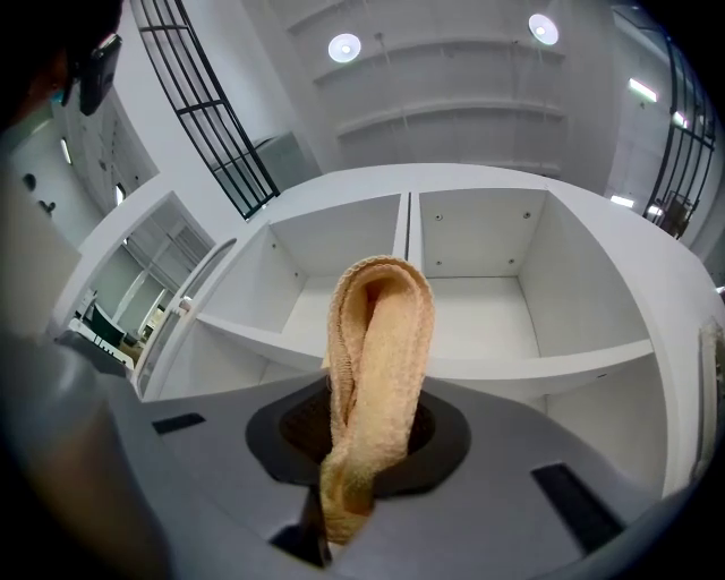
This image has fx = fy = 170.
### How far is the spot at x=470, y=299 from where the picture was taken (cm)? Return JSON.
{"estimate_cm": 37.2}

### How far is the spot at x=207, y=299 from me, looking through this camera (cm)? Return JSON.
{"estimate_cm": 30.3}

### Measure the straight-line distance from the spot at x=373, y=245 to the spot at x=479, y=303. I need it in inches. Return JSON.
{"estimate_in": 11.7}

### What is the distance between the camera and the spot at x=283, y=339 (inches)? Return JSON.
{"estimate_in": 6.6}

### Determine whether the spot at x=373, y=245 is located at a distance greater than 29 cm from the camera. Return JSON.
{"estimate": true}

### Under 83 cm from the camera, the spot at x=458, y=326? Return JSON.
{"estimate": true}

